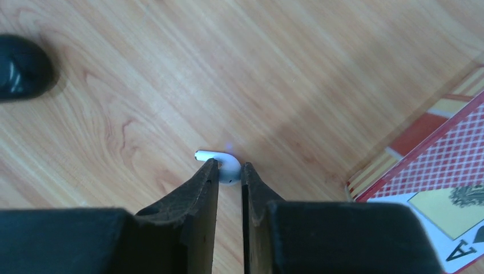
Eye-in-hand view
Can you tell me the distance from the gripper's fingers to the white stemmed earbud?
0.4 cm

